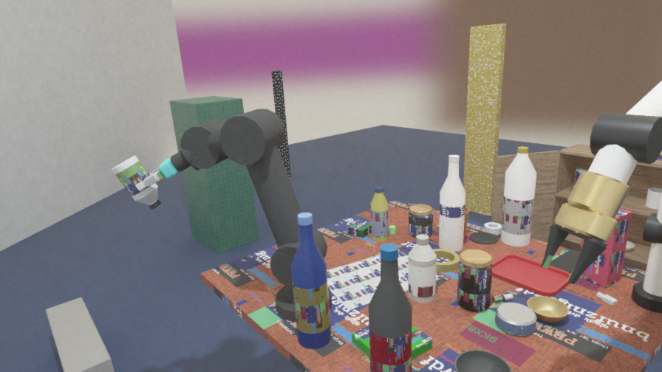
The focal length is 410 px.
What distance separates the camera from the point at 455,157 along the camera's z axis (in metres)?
1.239

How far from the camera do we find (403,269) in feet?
4.001

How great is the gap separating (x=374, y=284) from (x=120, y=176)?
725 mm

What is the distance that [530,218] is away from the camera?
51.03 inches

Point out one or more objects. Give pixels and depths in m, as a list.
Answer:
- bowl [547,308]: 0.989 m
- bottle [519,200]: 1.272 m

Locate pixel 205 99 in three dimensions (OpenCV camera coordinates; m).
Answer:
(-0.834, -0.574, 2.739)

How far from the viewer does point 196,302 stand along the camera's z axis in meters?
2.226

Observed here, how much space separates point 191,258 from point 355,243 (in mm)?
1681

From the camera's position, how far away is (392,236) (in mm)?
1439

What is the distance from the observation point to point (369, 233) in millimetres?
1466

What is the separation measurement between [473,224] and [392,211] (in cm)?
31.9

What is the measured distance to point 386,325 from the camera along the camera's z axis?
694 millimetres

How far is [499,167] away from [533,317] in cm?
129.8

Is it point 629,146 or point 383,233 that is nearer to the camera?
point 629,146

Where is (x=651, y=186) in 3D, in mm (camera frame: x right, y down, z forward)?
(1551, 2, 2005)

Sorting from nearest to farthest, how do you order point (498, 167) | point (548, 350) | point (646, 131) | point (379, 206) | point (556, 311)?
point (646, 131)
point (548, 350)
point (556, 311)
point (379, 206)
point (498, 167)

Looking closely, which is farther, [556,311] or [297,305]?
[556,311]

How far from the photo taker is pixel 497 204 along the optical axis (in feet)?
7.049
